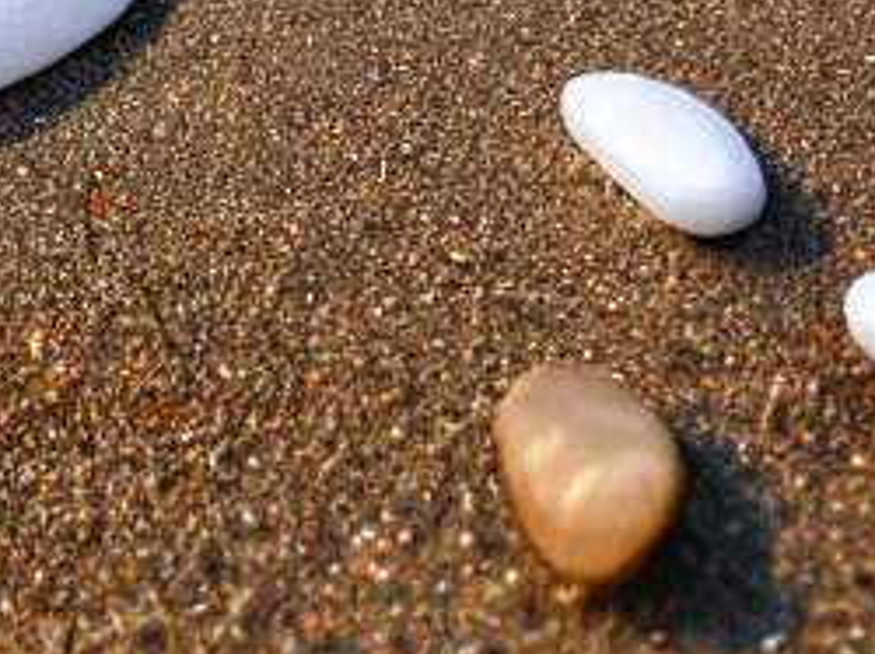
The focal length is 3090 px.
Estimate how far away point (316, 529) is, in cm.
35.3
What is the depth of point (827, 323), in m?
0.367
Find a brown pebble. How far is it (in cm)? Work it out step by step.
Location: (586, 470)
Endpoints: (544, 365), (631, 571)
Apparent size = √((631 - 544)² + (571 - 365)²) = 224 px
True size ≈ 2.5 cm
Depth = focal length · true size / apparent size = 3090 · 2.5 / 224 = 34.5 cm
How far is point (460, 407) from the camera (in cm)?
36.2
